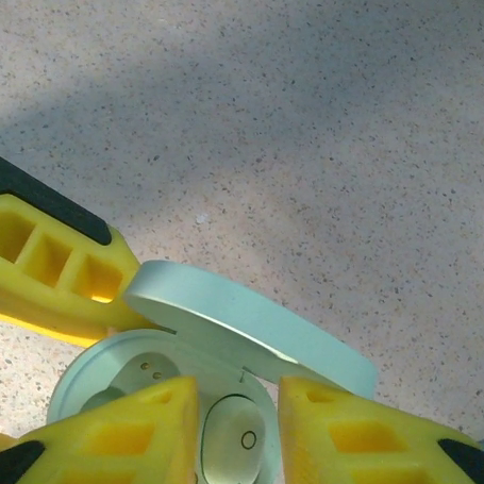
[request] How much should the end effector move right or left, up or down, and forward or back to get to the earbud at (x=232, y=451)?
[reply] 1 millimeter left, then 13 millimeters down, then 4 millimeters back
